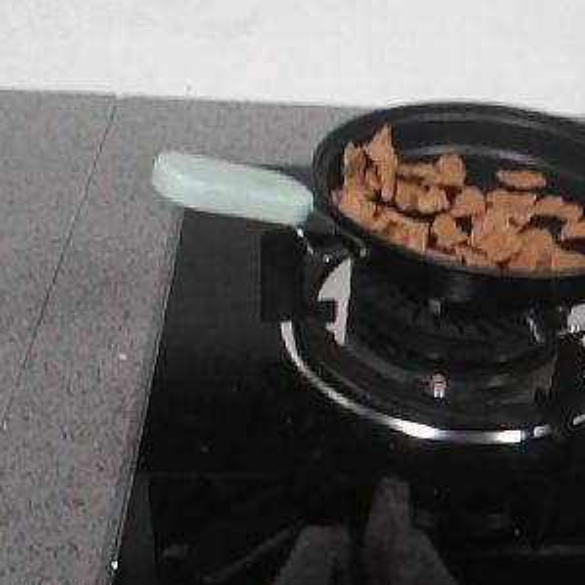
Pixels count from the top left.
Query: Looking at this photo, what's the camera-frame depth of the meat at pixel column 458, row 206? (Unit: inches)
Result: It's roughly 17.5 in from the lens.
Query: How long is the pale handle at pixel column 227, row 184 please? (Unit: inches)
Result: Probably 2.5 in.
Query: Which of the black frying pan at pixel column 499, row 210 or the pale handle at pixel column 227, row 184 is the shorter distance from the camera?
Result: The nearer one is the pale handle.
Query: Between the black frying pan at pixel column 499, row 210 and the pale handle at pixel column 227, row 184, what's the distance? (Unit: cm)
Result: I'd say 13.6 cm.
